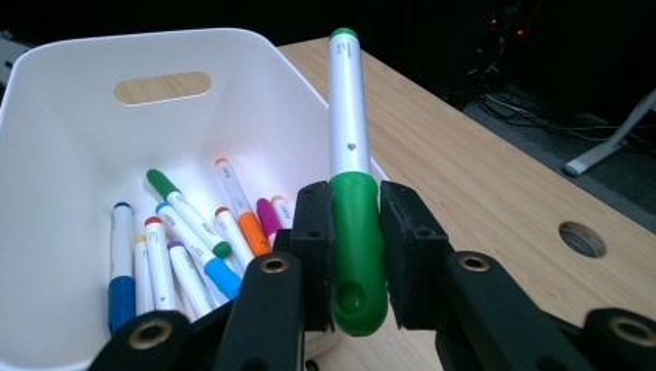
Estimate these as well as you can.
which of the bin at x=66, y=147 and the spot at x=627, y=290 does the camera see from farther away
the spot at x=627, y=290

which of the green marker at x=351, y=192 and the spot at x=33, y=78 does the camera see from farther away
the spot at x=33, y=78

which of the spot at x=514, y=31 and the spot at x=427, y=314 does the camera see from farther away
the spot at x=514, y=31

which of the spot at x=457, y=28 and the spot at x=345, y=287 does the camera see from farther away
the spot at x=457, y=28

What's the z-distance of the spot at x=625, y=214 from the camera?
approx. 137.0 centimeters

